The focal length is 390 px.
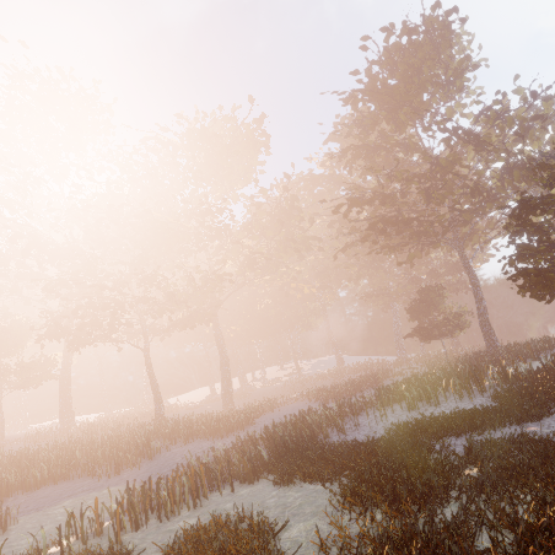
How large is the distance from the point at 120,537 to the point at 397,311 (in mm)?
49128

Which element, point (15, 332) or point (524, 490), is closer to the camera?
point (524, 490)

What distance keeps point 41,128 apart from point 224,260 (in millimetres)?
26608

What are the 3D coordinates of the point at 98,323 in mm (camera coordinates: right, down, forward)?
(-15275, 3972, 33293)

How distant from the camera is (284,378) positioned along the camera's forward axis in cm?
7369

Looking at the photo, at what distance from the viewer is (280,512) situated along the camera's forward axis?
9205 millimetres

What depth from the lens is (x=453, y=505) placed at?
723cm

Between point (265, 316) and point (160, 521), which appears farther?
point (265, 316)

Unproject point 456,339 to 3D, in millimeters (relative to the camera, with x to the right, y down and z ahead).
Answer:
(24159, 8462, 53160)

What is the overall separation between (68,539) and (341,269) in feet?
163

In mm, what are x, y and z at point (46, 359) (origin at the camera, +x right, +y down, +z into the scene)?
(-25366, 8988, 42490)

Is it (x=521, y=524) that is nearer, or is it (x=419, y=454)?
(x=521, y=524)

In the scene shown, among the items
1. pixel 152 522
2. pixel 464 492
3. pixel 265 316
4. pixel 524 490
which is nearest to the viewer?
pixel 524 490

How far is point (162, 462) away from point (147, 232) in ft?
75.1

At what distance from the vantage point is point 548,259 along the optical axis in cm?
1579

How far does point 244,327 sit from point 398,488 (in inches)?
2393

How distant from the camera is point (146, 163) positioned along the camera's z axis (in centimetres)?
4566

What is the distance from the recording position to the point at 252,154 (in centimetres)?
5214

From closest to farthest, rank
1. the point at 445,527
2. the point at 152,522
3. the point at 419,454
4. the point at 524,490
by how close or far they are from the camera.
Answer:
the point at 445,527 → the point at 524,490 → the point at 419,454 → the point at 152,522

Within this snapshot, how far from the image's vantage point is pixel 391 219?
28230 mm

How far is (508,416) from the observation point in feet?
40.7

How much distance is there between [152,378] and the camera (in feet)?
121

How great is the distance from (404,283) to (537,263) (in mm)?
43434
